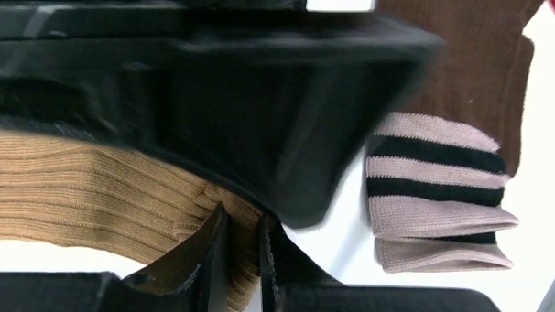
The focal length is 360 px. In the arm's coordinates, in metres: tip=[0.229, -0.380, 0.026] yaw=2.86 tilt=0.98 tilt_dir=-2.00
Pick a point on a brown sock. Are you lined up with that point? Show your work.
Brown sock: pixel (44, 188)
Going straight down, the gripper lands at: (247, 215)
Offset right in the picture: about -0.082 m
Offset up in the picture: about 0.009 m
Picture right, in the arm's axes = (cos(yaw), sin(yaw)) = (cos(2.86), sin(2.86)) = (-0.961, 0.278)
Picture up, in the arm's axes = (-sin(yaw), cos(yaw)) = (-0.278, -0.961)
Move = offset right * picture right + offset up * picture up = -0.082 * (-0.961, 0.278) + 0.009 * (-0.278, -0.961) = (0.076, -0.031) m
Goal = tip + move = (0.229, -0.380) + (0.076, -0.031) = (0.305, -0.411) m
Length of the move = sqrt(0.076^2 + (-0.031)^2) = 0.082 m
Lined up (within 0.02 m)? 0.082 >= 0.02, so no
